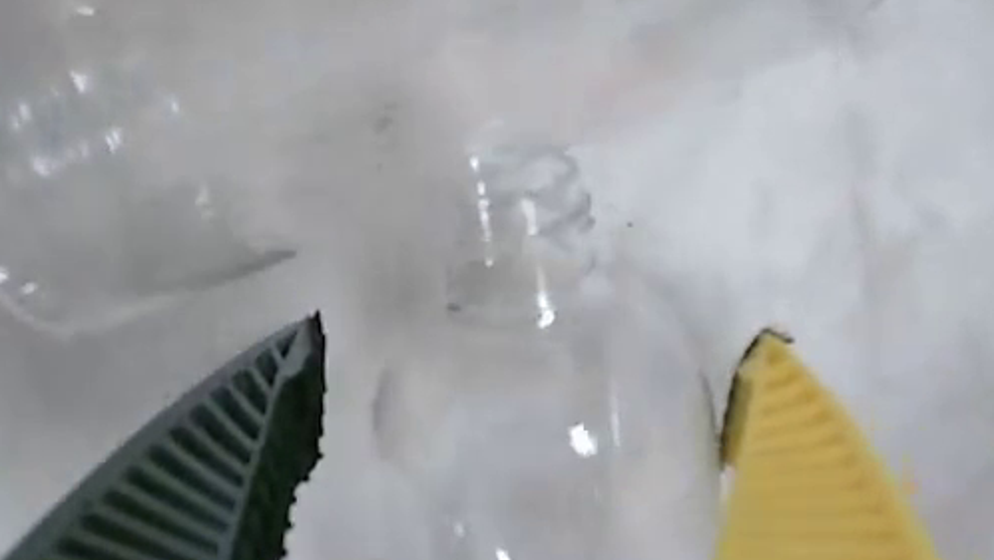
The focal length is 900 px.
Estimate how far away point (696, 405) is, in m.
0.154
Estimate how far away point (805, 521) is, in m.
0.092
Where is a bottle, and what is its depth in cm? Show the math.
Pixel: (548, 431)
Endpoints: (406, 478), (698, 370)
Span in the image = √((698 - 406)² + (478 - 370)²) = 311 px
True span ≈ 5.4 cm
Distance from the camera = focal length × true span / span in the image = 900 × 5.4 / 311 = 15.6 cm
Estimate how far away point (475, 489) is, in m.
0.159
